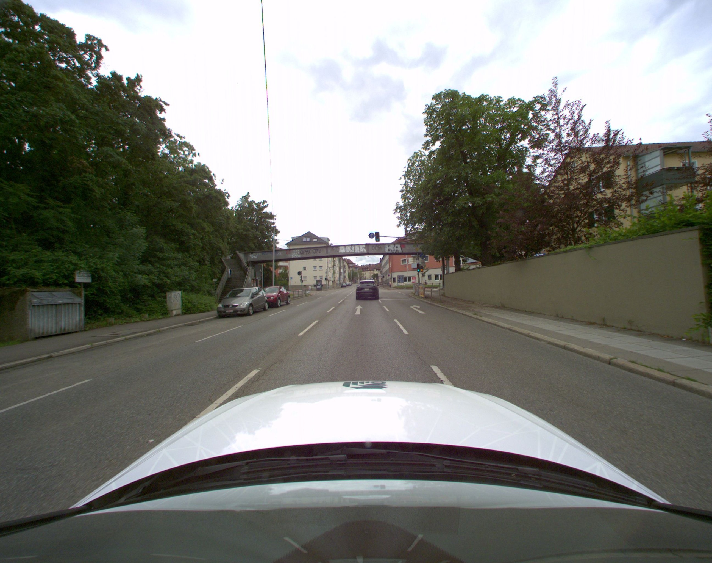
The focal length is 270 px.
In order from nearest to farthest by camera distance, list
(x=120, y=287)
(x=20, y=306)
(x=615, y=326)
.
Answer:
1. (x=615, y=326)
2. (x=20, y=306)
3. (x=120, y=287)

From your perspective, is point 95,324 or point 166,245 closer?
point 95,324

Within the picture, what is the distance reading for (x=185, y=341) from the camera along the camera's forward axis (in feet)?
26.6

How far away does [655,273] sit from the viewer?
5.96m

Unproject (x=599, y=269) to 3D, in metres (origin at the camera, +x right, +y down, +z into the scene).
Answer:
(6.58, -0.28, 7.34)

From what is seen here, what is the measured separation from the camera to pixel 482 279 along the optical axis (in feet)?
48.3

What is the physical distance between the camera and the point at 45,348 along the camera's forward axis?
24.5 ft

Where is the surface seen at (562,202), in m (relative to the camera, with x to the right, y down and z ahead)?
(6.74, -2.57, 8.93)

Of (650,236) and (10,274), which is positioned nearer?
(650,236)

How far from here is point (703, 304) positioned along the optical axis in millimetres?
5201

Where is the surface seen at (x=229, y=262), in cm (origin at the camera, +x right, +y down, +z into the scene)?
(-1540, -201, 3117)

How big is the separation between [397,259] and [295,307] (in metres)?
47.7

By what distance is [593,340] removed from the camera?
19.3 ft

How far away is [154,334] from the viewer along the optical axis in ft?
32.5

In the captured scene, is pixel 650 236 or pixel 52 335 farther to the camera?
pixel 52 335

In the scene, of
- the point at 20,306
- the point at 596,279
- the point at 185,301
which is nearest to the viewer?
the point at 596,279

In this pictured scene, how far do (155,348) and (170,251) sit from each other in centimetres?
1184

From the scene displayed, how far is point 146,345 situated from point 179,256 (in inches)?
406

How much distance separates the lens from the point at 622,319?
6808 millimetres

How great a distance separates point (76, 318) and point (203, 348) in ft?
23.6

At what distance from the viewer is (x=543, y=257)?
379 inches

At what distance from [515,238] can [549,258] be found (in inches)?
76.9

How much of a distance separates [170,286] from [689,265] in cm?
2015
